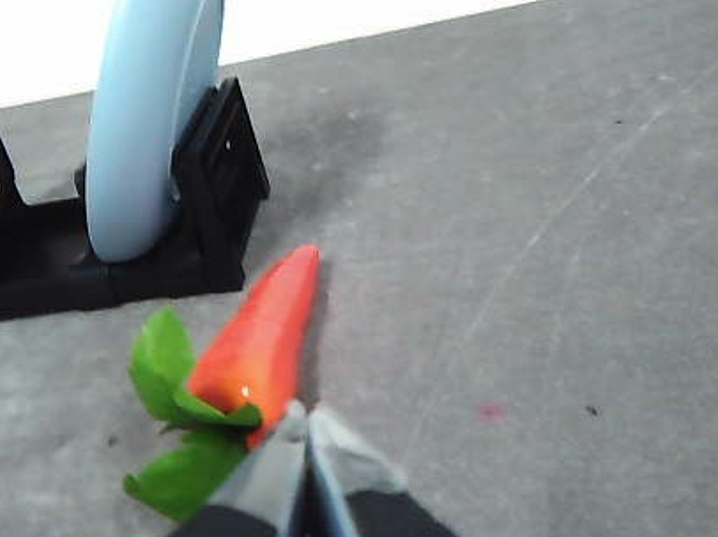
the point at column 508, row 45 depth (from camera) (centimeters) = 65.2
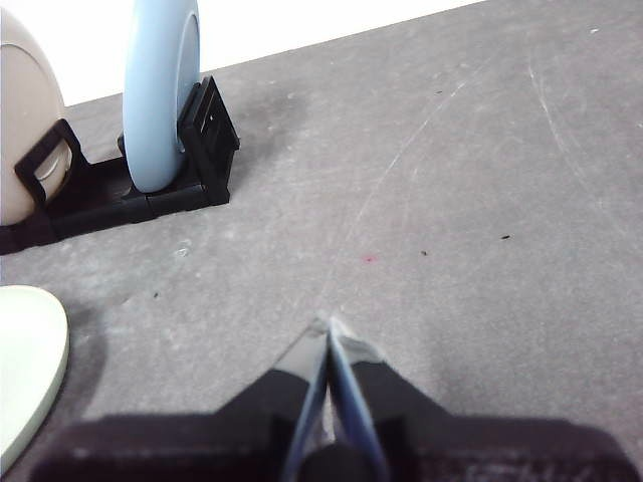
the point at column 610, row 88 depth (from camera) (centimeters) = 40.3
